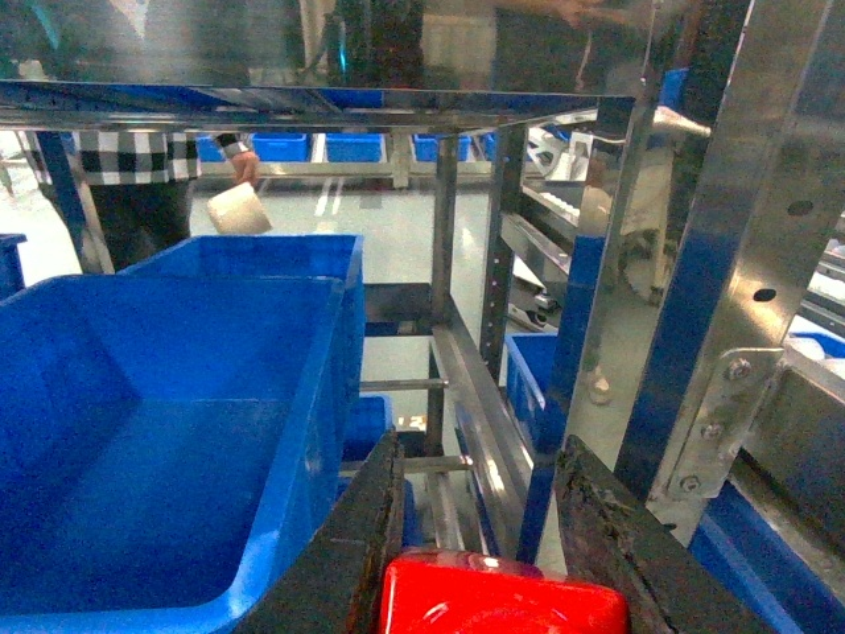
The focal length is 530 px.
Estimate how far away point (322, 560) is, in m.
0.067
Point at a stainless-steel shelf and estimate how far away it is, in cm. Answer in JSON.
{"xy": [456, 358], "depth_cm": 88.7}
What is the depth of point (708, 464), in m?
0.354
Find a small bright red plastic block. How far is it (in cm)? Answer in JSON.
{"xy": [502, 598], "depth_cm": 6.7}
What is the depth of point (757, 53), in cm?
22.2
